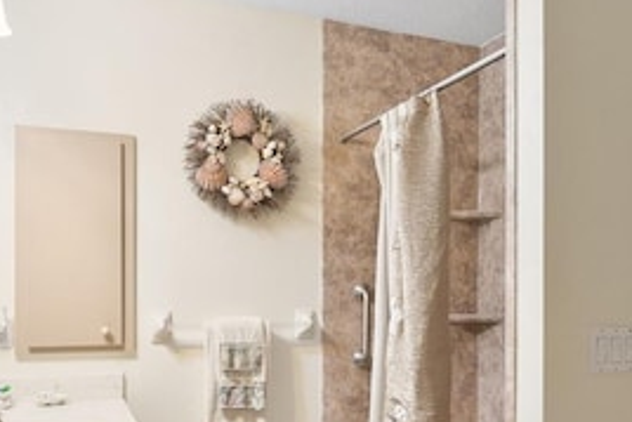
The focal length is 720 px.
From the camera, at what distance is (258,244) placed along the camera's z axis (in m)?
3.03

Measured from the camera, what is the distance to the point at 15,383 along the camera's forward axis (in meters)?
2.68

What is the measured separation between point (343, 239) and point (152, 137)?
867 mm

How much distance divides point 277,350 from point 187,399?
1.33ft

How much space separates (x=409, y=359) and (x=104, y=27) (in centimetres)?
173

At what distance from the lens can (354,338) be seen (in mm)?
3113

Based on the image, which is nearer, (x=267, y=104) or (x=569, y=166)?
(x=569, y=166)

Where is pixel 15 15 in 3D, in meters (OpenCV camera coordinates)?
(-1.07, -0.70, 2.85)

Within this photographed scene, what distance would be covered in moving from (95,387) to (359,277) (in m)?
1.13

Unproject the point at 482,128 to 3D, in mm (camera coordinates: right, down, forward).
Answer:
(801, -386, 3387)

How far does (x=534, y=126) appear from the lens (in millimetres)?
1761

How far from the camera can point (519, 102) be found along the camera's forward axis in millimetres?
1830

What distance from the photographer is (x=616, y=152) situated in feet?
5.88

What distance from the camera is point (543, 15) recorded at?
1.75 m

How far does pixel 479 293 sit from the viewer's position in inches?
130

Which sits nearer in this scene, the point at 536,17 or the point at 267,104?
the point at 536,17

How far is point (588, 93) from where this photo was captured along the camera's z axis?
5.82 ft

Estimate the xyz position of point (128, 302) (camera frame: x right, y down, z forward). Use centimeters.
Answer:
(-70, 36, 285)

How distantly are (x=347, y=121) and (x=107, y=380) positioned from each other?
4.69ft

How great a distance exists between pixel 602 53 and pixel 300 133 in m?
1.53

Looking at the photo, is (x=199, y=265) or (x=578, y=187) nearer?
(x=578, y=187)
